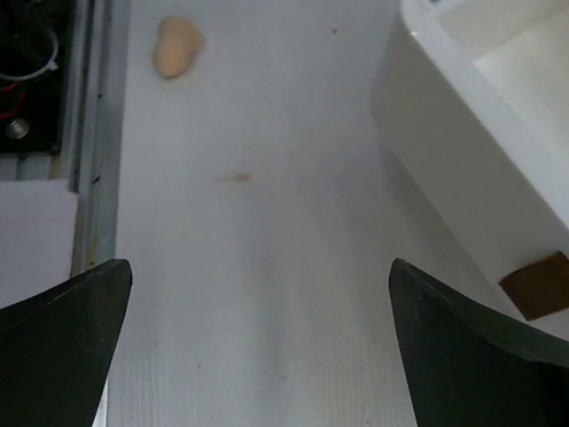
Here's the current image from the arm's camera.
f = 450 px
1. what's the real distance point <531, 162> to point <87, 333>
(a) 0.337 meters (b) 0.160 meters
b
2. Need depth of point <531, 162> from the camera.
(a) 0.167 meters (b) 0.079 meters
a
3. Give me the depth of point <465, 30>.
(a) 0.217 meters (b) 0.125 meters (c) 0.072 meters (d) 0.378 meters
a
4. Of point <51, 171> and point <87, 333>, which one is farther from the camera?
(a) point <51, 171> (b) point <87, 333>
a
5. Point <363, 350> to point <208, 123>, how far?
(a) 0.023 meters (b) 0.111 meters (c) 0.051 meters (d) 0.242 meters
d
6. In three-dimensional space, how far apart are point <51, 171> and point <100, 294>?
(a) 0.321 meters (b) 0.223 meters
a
